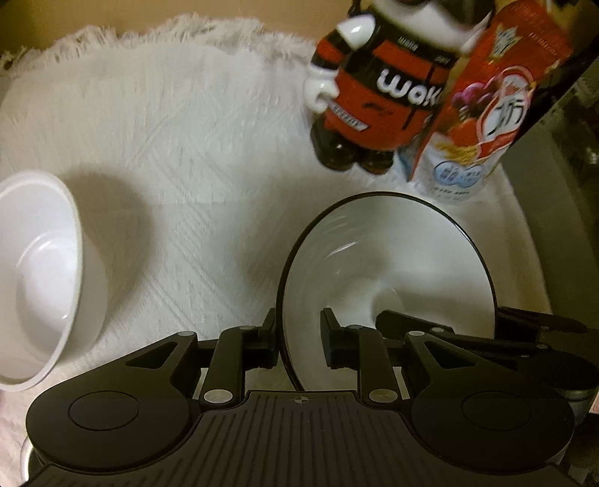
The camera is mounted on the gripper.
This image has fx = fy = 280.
> The black-rimmed bowl at (389, 262) — depth?
1) 0.125 metres
2) 0.186 metres
2
> What is the depth value of pixel (271, 42)?
1) 0.224 metres
2) 0.105 metres
1
> Checking: how far is pixel (316, 398) from my camera right now?
1) 0.020 metres
2) 0.061 metres
3) 0.035 metres
4) 0.106 metres
2
> Taking pixel (167, 327) as the reference, how far behind it is pixel (195, 154) in depth?
1) 0.068 metres
2) 0.027 metres
3) 0.043 metres
3
> Pixel (293, 162) is how far from the camera?
1) 0.183 metres
2) 0.126 metres
3) 0.266 metres
4) 0.087 metres
3
